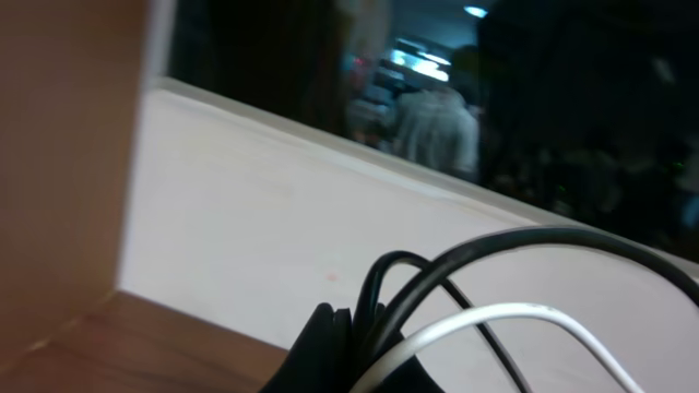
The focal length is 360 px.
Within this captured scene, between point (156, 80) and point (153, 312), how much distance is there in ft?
1.28

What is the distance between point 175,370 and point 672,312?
2.483ft

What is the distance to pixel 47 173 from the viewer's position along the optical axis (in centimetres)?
40.6

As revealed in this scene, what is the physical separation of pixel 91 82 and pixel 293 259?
360 millimetres

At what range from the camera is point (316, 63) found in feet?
1.92

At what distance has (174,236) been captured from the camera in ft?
1.93

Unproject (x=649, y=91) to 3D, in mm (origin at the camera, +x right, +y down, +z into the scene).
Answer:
(578, -206, 683)

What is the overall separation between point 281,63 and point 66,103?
298 mm

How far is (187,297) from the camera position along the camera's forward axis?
0.62m

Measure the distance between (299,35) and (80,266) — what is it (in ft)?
1.58

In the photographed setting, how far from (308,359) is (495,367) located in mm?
634

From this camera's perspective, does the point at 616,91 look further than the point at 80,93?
Yes

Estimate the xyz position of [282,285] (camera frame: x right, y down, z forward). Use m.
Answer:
(-0.116, 0.148, 0.591)

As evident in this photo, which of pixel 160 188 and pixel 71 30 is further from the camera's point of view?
pixel 160 188

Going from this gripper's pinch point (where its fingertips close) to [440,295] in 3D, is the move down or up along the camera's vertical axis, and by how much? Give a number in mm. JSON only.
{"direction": "down", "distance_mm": 122}

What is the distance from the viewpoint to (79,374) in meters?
0.48

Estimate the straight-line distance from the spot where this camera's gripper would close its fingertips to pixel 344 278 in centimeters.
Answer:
49.1

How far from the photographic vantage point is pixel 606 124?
2.313 feet

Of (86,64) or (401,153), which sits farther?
(401,153)

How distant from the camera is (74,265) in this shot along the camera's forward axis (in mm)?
496

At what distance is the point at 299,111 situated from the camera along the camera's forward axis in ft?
1.96

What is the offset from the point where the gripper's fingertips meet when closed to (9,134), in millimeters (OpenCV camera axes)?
(-341, -95, 255)

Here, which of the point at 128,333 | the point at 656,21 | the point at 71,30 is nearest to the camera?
the point at 71,30

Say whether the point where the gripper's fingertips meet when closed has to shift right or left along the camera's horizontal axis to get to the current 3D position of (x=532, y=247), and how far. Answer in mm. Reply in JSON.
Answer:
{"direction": "right", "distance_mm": 269}

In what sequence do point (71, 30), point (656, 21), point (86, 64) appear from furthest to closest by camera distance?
point (656, 21)
point (86, 64)
point (71, 30)

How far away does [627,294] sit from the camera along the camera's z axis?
0.53 meters

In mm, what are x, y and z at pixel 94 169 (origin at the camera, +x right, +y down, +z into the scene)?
(-349, -37, 476)
